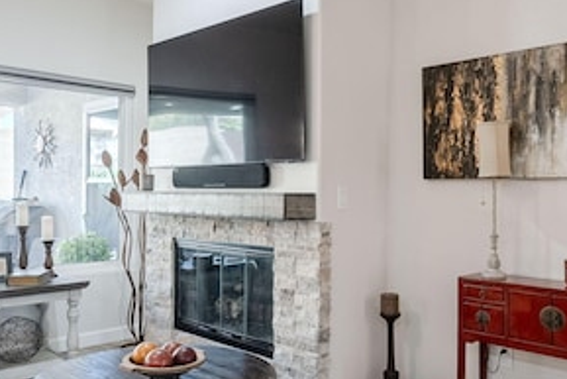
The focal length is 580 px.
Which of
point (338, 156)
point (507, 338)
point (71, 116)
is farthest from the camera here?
point (71, 116)

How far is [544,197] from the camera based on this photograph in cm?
276

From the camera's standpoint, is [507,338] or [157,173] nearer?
[507,338]

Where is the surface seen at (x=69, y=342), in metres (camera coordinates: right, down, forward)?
(-1.44, 1.03, 3.96)

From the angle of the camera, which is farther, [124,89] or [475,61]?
[124,89]

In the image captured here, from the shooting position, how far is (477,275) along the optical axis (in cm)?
279

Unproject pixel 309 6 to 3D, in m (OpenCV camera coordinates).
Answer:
(0.14, -0.97, 3.06)

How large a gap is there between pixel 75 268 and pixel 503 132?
343 cm

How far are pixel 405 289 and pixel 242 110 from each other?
4.59 feet

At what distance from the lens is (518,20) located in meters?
2.86

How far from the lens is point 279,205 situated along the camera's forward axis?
305 cm

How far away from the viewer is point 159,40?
415 cm

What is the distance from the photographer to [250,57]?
327cm

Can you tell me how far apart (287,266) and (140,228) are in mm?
2007

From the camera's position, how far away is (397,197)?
336 centimetres

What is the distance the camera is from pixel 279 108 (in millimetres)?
3112

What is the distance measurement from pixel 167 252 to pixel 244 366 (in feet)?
5.61

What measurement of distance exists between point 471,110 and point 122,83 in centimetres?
300

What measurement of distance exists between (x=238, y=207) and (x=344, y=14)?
1.22 m

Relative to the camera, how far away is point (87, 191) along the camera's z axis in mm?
4839

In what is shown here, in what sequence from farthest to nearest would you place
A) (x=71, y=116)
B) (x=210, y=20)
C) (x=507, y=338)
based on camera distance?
(x=71, y=116)
(x=210, y=20)
(x=507, y=338)

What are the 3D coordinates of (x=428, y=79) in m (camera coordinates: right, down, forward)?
(0.81, -0.61, 3.18)

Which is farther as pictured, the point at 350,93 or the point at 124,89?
the point at 124,89
